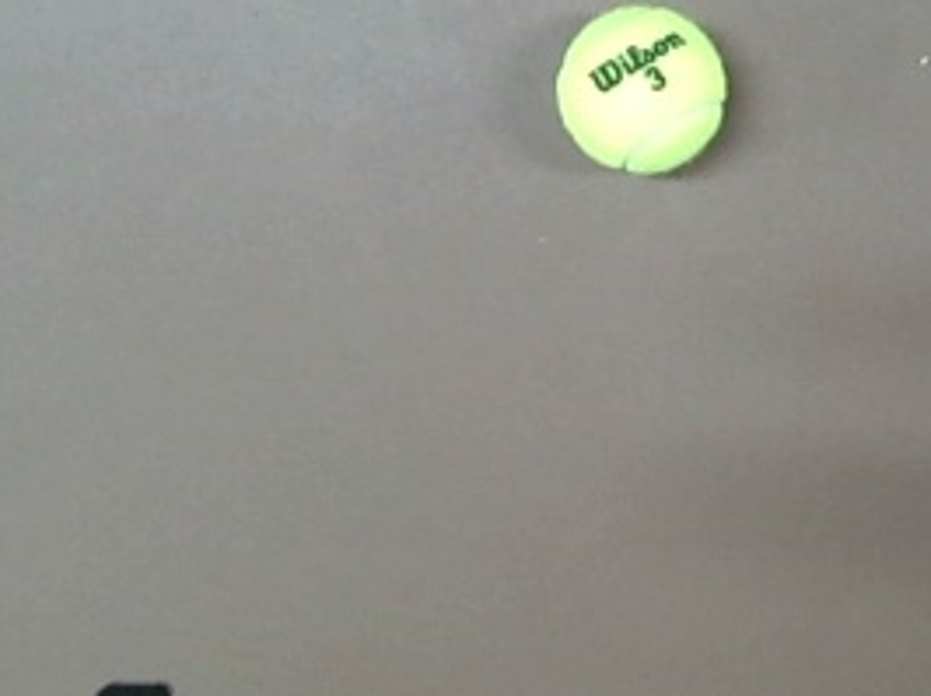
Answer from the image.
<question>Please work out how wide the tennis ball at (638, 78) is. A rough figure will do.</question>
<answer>68 mm.</answer>
